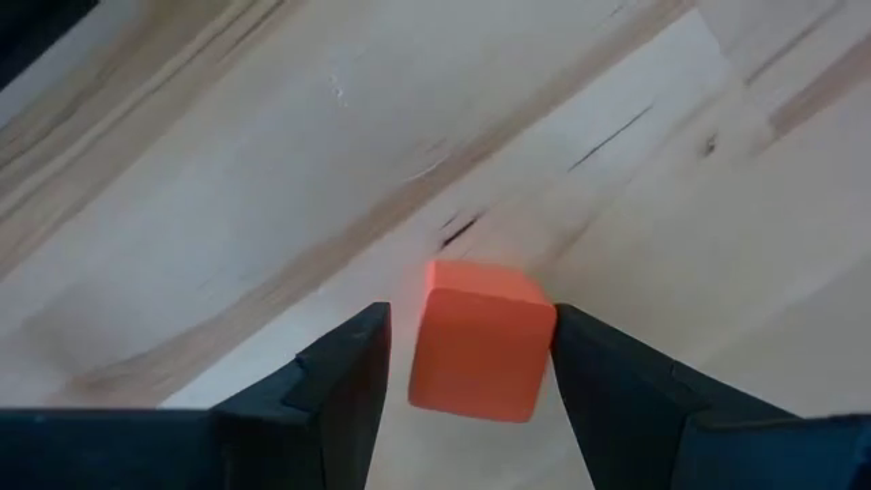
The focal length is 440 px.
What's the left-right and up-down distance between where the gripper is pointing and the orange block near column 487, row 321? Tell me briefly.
The move is 0.1 cm to the right and 0.7 cm up.

